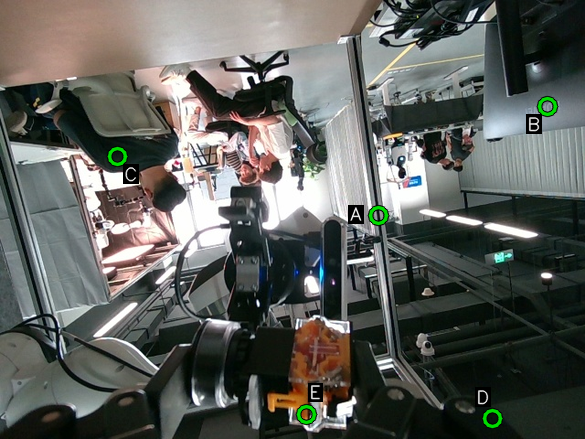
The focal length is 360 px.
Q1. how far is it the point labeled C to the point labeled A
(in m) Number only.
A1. 1.43

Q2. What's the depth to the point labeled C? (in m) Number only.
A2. 1.86

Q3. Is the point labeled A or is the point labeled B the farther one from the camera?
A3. point labeled A

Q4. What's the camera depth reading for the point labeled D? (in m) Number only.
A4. 0.10

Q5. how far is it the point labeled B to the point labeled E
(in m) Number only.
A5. 0.89

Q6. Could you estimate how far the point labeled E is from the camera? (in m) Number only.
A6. 0.13

